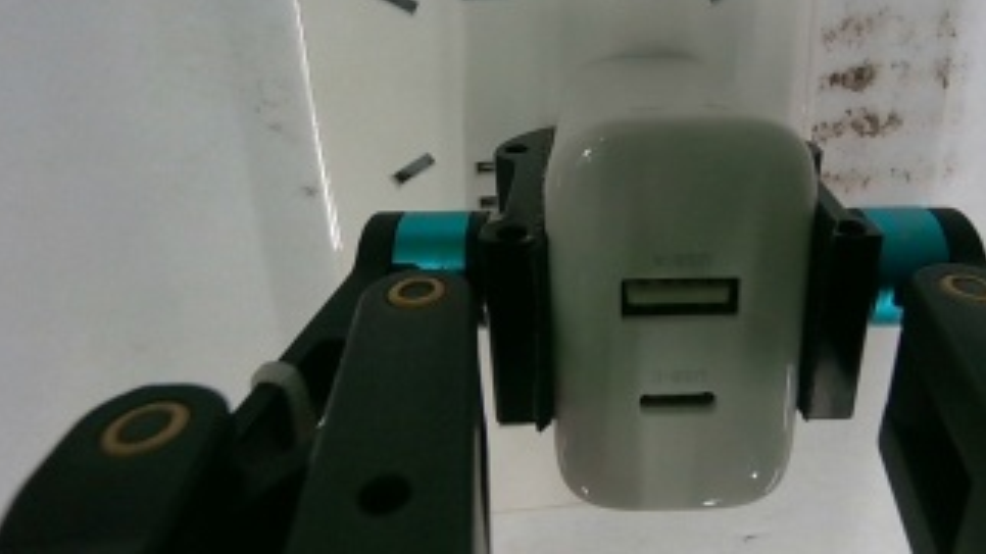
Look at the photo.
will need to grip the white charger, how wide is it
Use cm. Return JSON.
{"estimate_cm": 3.1}
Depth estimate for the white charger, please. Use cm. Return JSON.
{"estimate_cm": 8.2}
